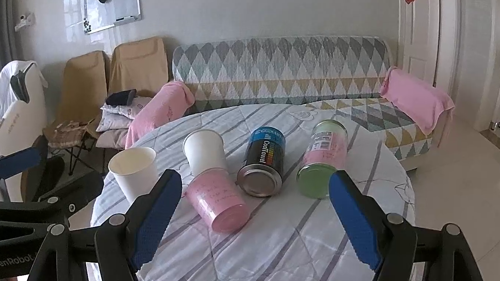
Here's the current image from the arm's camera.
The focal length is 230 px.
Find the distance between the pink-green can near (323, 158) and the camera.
29.5 centimetres

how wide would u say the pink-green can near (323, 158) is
6.0 centimetres

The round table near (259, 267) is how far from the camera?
21.3 centimetres

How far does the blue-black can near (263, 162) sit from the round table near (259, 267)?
14.0 centimetres

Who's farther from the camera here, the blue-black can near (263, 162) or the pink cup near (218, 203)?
the blue-black can

